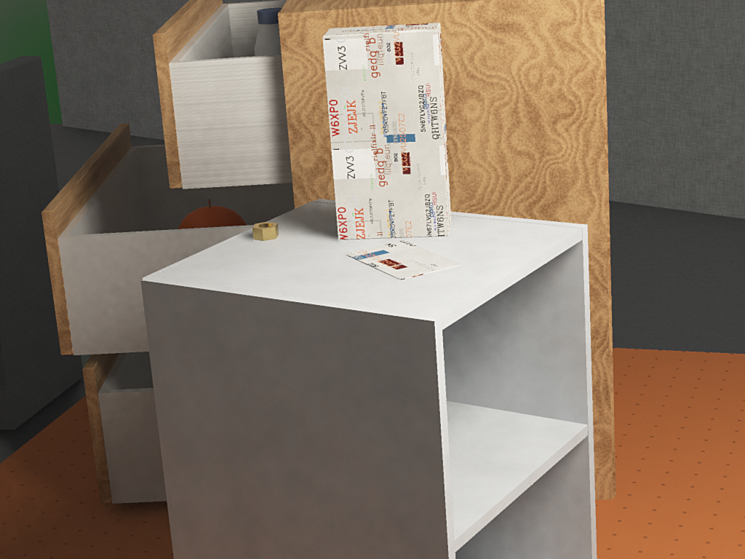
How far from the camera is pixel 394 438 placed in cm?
112.6

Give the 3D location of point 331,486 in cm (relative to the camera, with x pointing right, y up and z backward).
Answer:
(-3.0, -15.3, -117.1)

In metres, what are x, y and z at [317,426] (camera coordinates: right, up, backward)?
(-0.040, -0.108, -1.161)

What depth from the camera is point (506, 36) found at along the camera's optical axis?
1.447 meters

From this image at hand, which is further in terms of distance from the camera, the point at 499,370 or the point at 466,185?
the point at 466,185

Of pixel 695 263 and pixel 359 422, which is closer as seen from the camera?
pixel 359 422

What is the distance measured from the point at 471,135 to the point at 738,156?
3562 millimetres

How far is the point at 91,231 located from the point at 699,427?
693mm

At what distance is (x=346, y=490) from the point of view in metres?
1.164

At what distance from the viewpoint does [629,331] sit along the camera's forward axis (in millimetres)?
4033

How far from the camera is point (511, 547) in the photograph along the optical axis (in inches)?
55.06

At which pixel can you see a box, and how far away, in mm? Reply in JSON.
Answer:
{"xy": [388, 131], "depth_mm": 1249}

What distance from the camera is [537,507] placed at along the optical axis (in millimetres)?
1371

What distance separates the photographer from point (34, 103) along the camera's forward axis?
12.197 ft

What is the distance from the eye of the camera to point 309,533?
1.197 meters

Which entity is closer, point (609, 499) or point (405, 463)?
point (405, 463)

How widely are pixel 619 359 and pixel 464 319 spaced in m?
0.643

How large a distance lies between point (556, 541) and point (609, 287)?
0.905 feet

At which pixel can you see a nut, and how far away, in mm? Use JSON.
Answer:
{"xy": [265, 231], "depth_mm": 1293}
